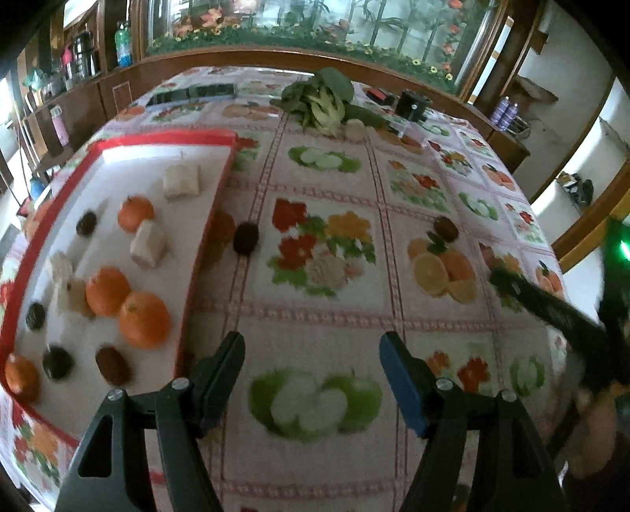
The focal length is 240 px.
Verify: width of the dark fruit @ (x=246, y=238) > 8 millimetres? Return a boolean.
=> true
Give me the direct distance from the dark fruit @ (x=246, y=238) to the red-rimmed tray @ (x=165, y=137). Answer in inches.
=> 6.8 inches
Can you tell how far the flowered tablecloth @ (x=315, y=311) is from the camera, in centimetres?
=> 16.7 centimetres
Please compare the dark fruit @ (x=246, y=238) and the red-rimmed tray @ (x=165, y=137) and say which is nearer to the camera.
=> the dark fruit
